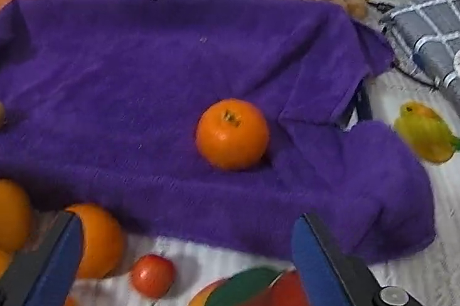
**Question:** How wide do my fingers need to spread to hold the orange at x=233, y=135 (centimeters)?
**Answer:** 4 cm

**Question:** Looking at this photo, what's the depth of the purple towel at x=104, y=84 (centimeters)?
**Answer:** 30 cm

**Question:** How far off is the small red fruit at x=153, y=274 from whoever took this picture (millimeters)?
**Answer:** 171 mm

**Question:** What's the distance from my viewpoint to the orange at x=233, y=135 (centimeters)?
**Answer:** 21 cm

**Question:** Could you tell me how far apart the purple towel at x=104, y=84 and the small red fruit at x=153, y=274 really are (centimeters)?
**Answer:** 17 cm

